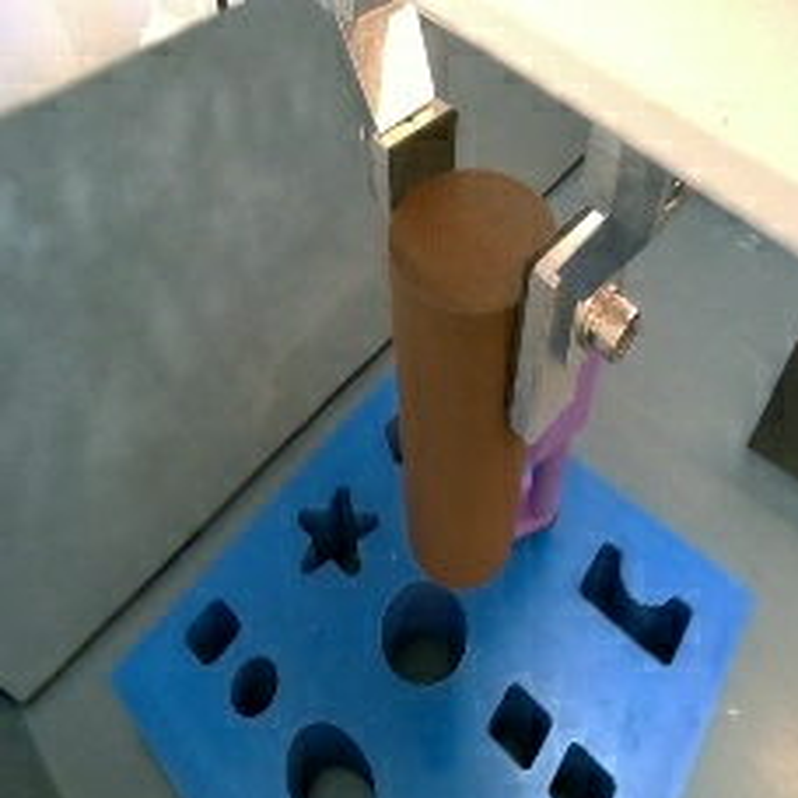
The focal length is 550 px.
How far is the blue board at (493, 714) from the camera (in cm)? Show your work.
True size ≈ 24.2 cm
Opposite edges: (195, 585), (680, 795)
Size in the image = √((680 - 195)² + (795 - 585)²) = 529 px
Depth = focal length · true size / size in the image = 550 · 24.2 / 529 = 25.2 cm
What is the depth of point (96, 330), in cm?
32.5
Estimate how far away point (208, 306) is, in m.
0.362
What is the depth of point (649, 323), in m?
0.456
